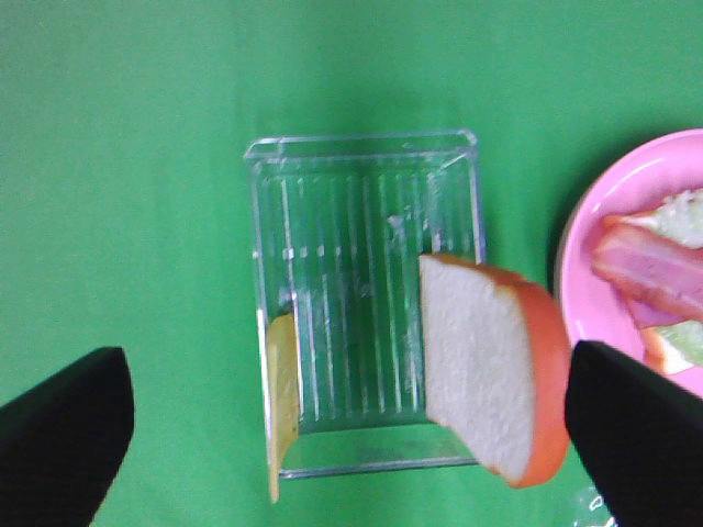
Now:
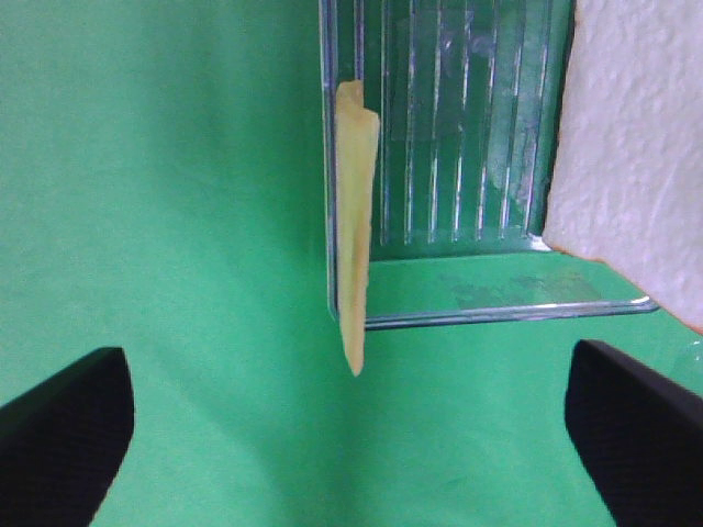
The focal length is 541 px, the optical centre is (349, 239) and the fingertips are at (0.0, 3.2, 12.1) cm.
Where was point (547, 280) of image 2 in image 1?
[424, 443]
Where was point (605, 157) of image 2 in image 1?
[442, 358]
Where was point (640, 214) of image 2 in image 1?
[458, 395]
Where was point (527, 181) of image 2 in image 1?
[411, 375]
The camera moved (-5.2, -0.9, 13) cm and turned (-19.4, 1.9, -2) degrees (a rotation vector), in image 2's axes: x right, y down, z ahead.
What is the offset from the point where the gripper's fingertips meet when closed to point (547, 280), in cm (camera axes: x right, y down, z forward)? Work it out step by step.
Same point in image 1: (424, 443)
Lens distortion: small
With the camera's turn undone = (424, 443) rotated by (19.4, -1.9, 2) degrees = (398, 253)
Parallax in x = 398 - 547 = -149 px
Pixels from centre = 398 - 349 = 49 px
Depth = (focal length * move right - pixels from centre * move ahead) / parallax = (541 * (-5.2) - 49 * 13) / (-149) = (-2813.2 - 637) / (-149) = -3450.2 / (-149) = 23.2 cm
Right of the camera = (x - centre x) * depth / focal length = (547 - 349) * 23.2 / 541 = 8.5 cm
Down from the camera = (y - centre y) * depth / focal length = (280 - 239) * 23.2 / 541 = 1.8 cm
Offset = (right, down, depth) - fingertips = (8.5, 1.8, 23.2) - (0.0, 3.2, 12.1) = (8.5, -1.4, 11.1) cm
Is that point where the fingertips would close? no
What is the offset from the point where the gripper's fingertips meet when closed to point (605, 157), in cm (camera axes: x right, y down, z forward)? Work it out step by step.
Same point in image 1: (442, 358)
Lens distortion: small
With the camera's turn undone = (442, 358) rotated by (19.4, -1.9, 2) degrees = (421, 175)
Parallax in x = 421 - 605 = -184 px
Pixels from centre = 421 - 349 = 72 px
Depth = (focal length * move right - pixels from centre * move ahead) / parallax = (541 * (-5.2) - 72 * 13) / (-184) = (-2813.2 - 936) / (-184) = -3749.2 / (-184) = 20.4 cm
Right of the camera = (x - centre x) * depth / focal length = (605 - 349) * 20.4 / 541 = 9.7 cm
Down from the camera = (y - centre y) * depth / focal length = (157 - 239) * 20.4 / 541 = -3.1 cm
Offset = (right, down, depth) - fingertips = (9.7, -3.1, 20.4) - (0.0, 3.2, 12.1) = (9.7, -6.3, 8.3) cm
Is that point where the fingertips would close? no
